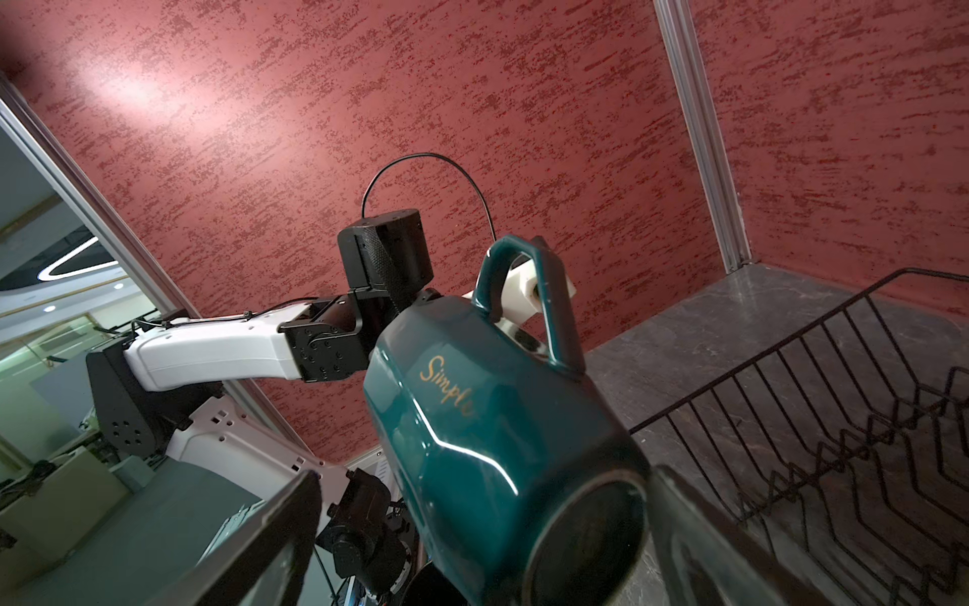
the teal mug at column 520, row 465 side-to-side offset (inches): right by 0.5
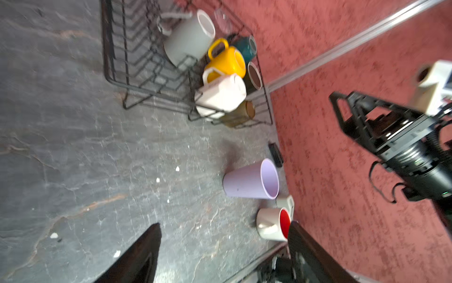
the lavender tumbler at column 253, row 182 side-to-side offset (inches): right by 2.8
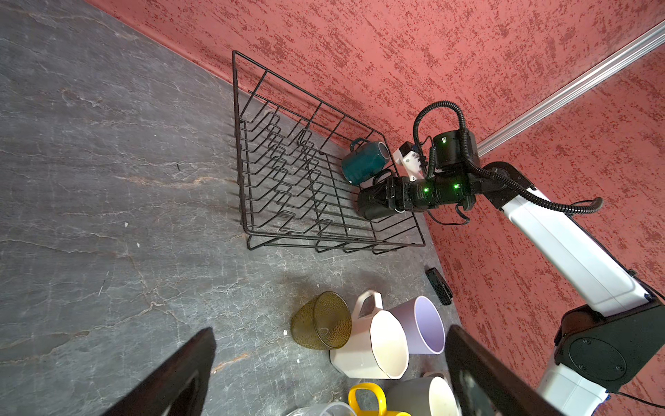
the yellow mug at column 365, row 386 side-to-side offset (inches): right by 2.2
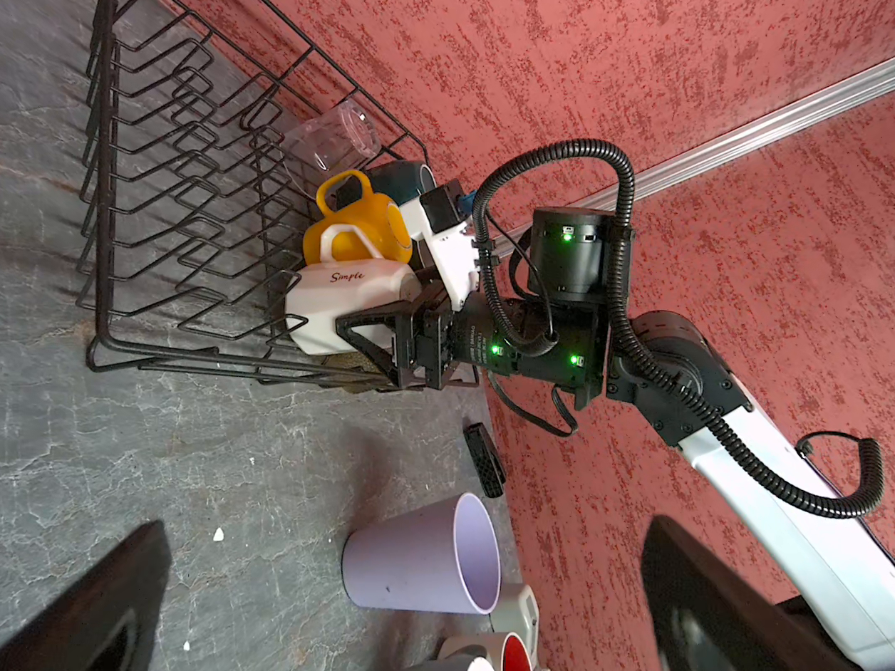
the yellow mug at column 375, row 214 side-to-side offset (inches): left by 1.0
